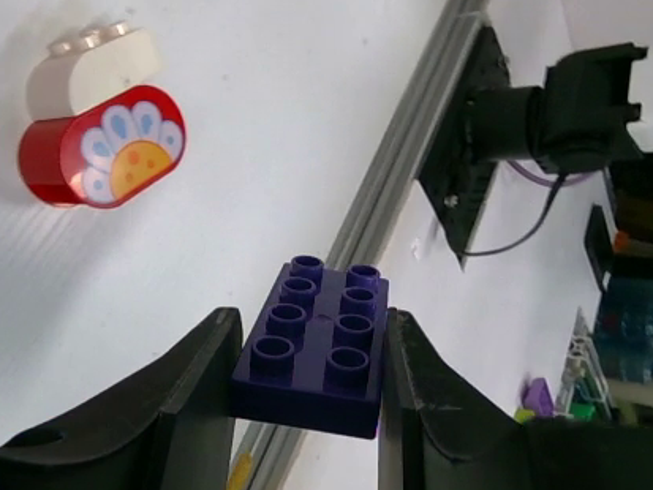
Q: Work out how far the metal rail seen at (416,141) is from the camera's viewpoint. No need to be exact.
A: 48 cm.
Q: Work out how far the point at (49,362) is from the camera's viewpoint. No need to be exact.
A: 26 cm.
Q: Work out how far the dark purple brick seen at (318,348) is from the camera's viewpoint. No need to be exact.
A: 14 cm.
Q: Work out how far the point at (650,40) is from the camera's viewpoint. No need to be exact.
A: 75 cm.
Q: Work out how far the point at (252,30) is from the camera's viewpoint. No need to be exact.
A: 35 cm.
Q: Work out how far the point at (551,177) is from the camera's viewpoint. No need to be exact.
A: 73 cm.
